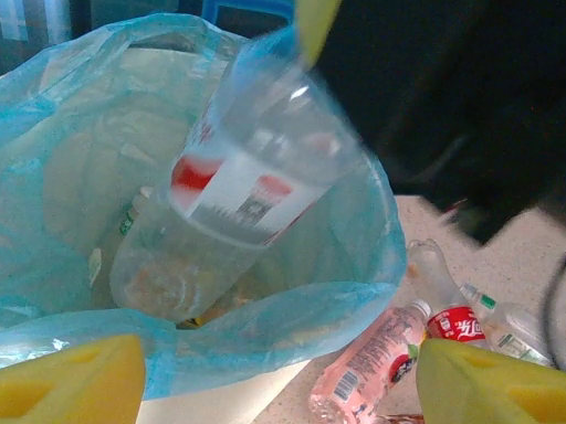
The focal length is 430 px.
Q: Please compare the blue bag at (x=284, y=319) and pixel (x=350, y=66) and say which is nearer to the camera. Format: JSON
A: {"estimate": "pixel (x=350, y=66)"}
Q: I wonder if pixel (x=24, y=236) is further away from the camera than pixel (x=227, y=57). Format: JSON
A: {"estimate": false}
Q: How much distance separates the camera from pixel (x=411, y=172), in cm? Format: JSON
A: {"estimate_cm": 12.5}
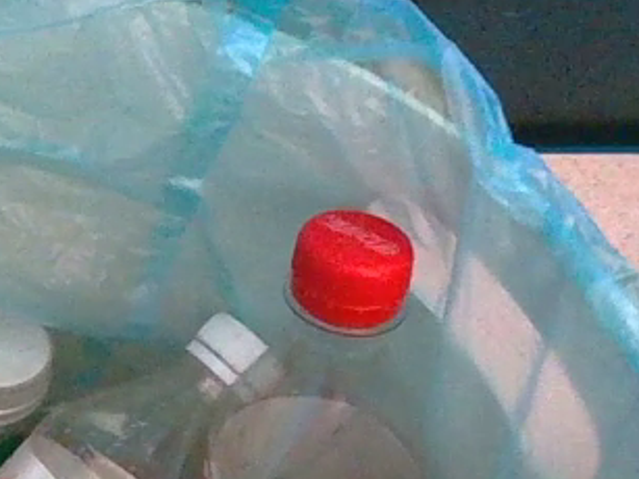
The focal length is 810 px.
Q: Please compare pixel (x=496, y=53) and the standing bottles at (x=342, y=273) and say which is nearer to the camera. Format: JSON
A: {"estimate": "standing bottles at (x=342, y=273)"}
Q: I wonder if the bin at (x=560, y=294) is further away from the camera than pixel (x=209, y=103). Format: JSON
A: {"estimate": false}
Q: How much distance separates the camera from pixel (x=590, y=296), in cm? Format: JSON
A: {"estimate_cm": 17.1}
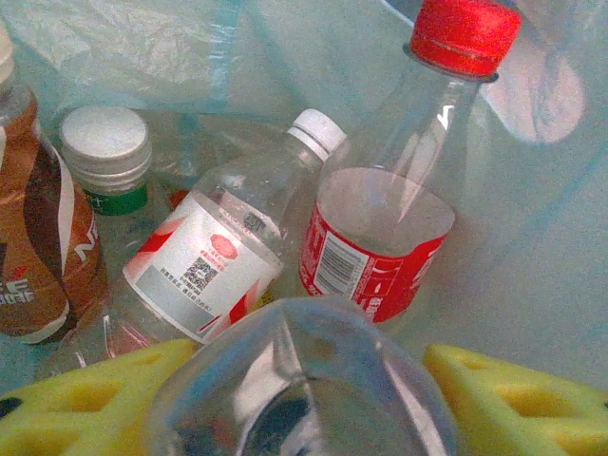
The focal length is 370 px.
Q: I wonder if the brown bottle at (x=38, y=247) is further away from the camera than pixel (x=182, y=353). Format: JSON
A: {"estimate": true}
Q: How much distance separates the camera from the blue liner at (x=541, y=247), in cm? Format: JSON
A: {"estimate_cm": 13.1}
